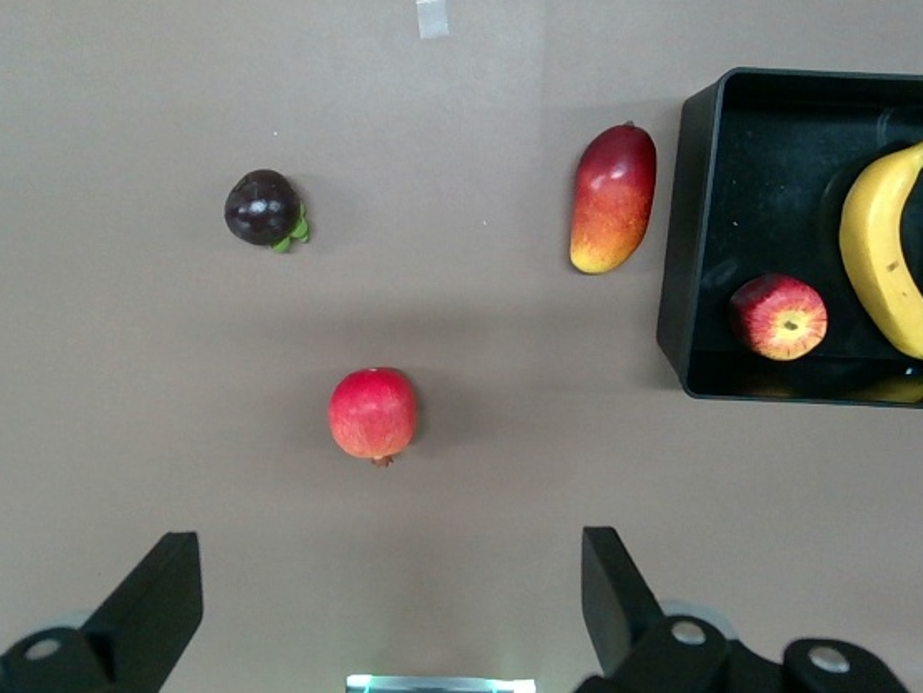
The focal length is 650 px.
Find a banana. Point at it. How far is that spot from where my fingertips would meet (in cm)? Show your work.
Where the fingertips would meet: at (395, 544), depth ~ 16.4 cm
Banana: at (870, 229), depth ~ 52.8 cm
Ahead = object depth - fingertip depth = 52.8 - 16.4 = 36.4 cm
Right of the fingertips ~ 36.8 cm
Down from the fingertips ~ -12.0 cm
Straight-line distance = sqrt(ahead**2 + right**2 + down**2) = sqrt(36.4**2 + 36.8**2 + (-12.0)**2) = 53.1 cm
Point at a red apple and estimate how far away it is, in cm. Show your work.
Location: (776, 313)
Edge pixels: (778, 274), (778, 359)
Size in pixels = 359 - 274 = 85 px
Physical size ~ 7.0 cm
Depth = focal length * physical size / size in pixels = 650 * 7.0 / 85 = 53.5 cm
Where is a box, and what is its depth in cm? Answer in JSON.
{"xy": [776, 142], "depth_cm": 54.6}
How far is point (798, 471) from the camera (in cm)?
61.0
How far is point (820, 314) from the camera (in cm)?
51.6
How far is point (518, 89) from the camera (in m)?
0.539
